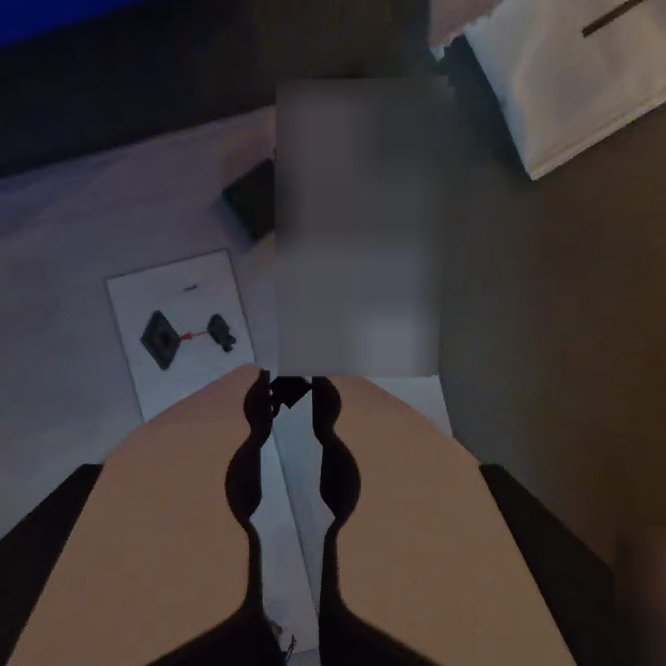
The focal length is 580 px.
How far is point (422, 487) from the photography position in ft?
0.289

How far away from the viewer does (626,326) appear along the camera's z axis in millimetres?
166

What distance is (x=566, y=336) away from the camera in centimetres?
16.4

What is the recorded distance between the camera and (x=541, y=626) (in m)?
0.066

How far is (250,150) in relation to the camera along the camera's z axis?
163 millimetres

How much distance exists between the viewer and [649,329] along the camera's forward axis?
6.53 inches

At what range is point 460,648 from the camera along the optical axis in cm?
6.3

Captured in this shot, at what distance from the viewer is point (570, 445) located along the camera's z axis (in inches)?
6.39

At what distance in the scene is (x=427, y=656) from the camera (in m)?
0.062
